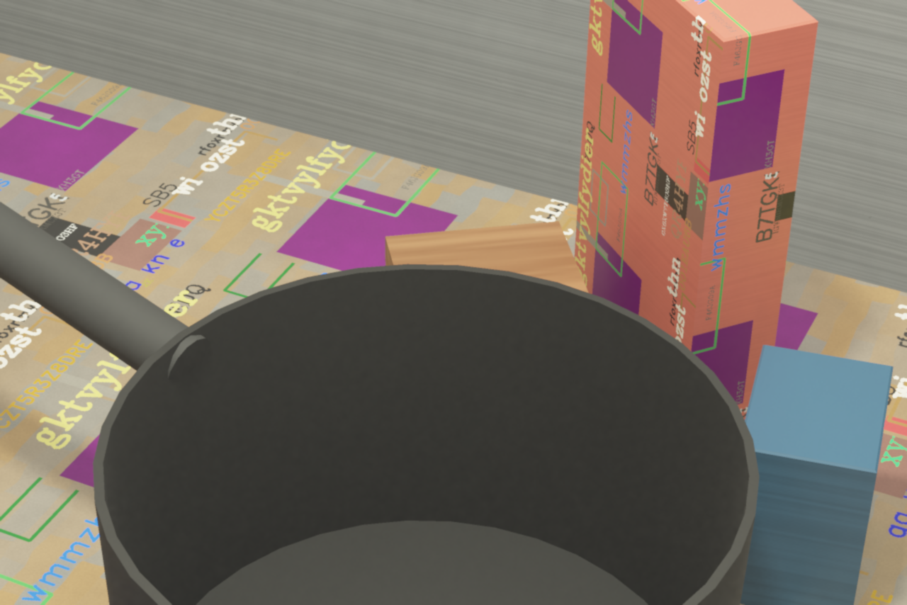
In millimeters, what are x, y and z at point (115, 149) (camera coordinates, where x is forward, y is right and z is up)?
(990, -160, 72)

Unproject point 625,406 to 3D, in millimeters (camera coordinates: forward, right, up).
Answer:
(710, 58, -35)

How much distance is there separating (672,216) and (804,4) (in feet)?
1.084

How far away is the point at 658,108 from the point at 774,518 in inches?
6.10

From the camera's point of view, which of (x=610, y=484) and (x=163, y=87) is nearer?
(x=610, y=484)

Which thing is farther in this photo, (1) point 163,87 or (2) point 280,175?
(1) point 163,87

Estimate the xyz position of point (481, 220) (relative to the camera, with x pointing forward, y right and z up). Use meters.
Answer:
(0.946, 0.013, 0.037)

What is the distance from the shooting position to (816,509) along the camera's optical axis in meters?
0.712

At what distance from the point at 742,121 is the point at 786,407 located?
0.331 feet

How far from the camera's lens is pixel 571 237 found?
3.070 ft

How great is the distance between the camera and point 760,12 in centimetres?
72.3

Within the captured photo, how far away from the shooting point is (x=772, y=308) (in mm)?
788

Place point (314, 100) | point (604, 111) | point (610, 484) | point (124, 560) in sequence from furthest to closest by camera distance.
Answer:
point (314, 100) → point (604, 111) → point (610, 484) → point (124, 560)

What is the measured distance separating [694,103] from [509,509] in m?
0.161

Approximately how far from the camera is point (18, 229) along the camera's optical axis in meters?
0.704

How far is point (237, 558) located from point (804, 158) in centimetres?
48.0

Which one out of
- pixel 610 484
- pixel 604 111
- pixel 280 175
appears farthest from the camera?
pixel 280 175

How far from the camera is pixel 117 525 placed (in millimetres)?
651

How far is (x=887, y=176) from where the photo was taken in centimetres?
109.5

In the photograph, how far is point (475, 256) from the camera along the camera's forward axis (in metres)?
0.813

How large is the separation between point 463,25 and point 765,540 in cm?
50.5

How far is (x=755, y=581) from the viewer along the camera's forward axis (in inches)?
29.04

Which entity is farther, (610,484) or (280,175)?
(280,175)
